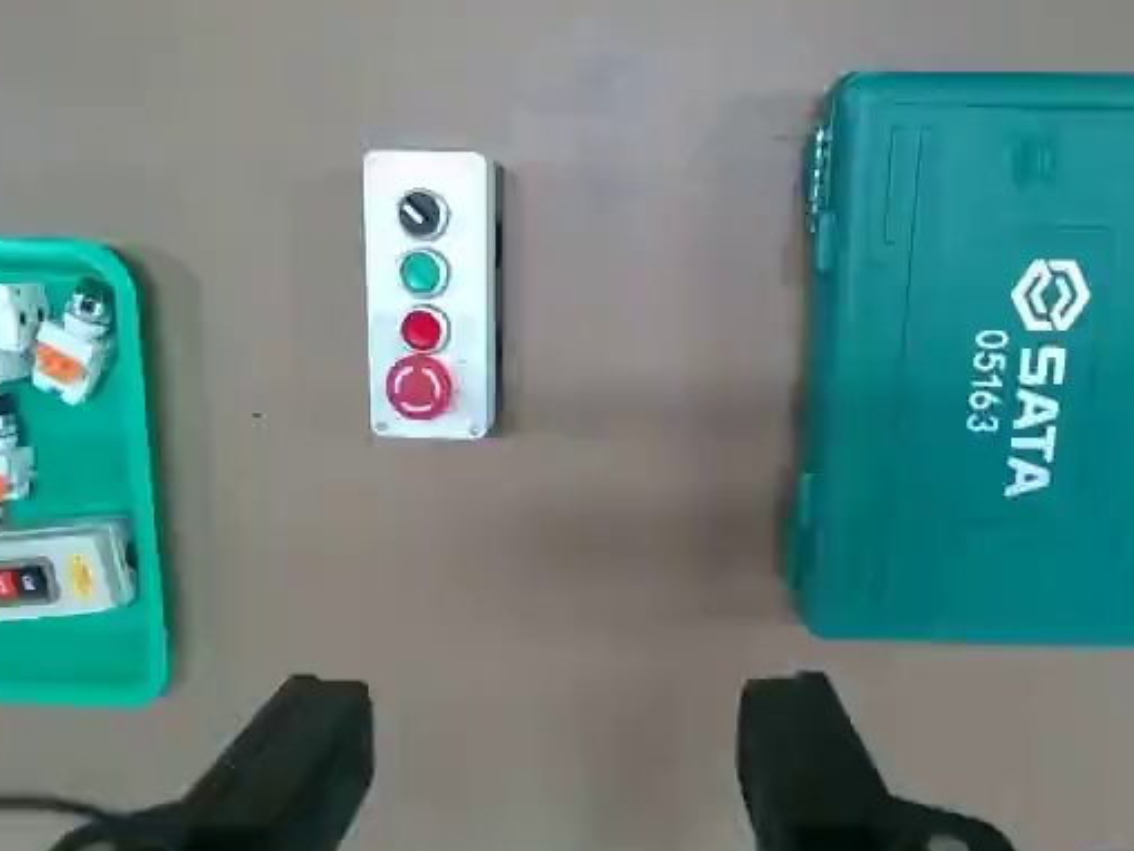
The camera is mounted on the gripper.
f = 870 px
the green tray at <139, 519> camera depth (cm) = 59.3
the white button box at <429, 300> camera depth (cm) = 50.8
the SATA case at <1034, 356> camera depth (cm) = 50.2
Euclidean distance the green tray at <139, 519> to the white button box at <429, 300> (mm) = 274
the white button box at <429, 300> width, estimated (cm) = 7.7
